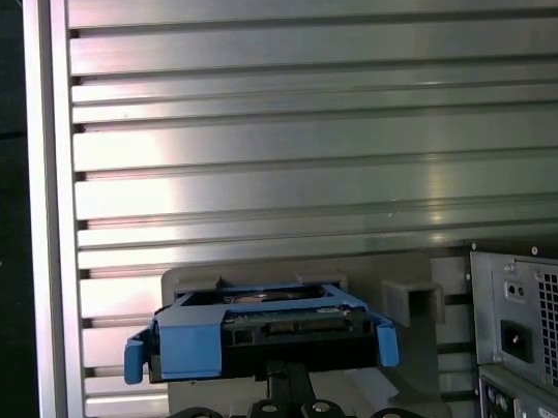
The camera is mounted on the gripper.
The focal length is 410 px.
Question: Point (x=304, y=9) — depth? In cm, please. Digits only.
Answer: 34

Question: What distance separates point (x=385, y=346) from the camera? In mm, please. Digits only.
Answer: 170

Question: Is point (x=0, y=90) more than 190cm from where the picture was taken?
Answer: Nope.

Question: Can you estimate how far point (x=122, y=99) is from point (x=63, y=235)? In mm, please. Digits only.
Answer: 120

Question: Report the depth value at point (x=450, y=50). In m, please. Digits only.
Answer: 0.35

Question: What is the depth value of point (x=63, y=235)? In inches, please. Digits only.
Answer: 13

